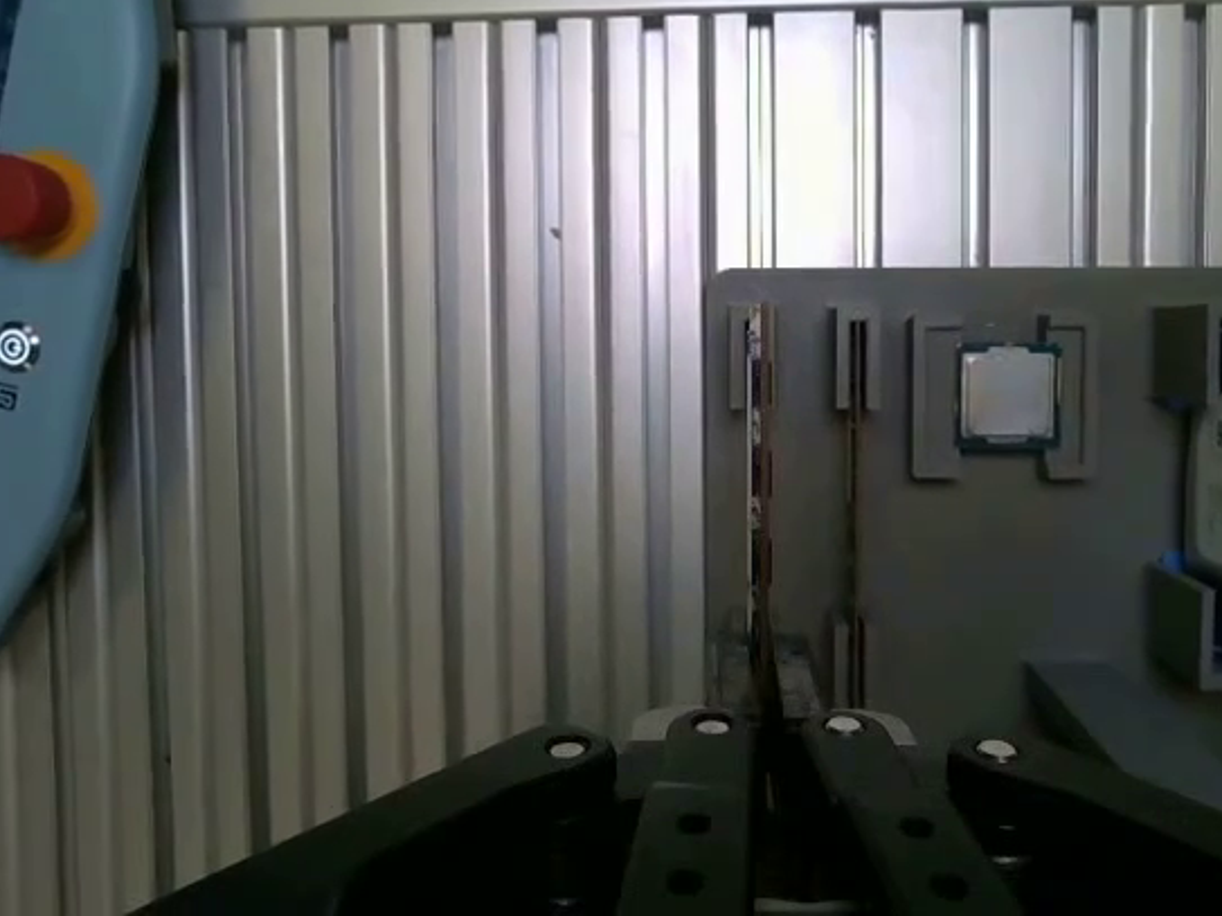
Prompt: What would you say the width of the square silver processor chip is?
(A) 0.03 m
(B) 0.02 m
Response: A

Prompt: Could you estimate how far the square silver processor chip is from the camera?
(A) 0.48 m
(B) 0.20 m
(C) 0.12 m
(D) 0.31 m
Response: D

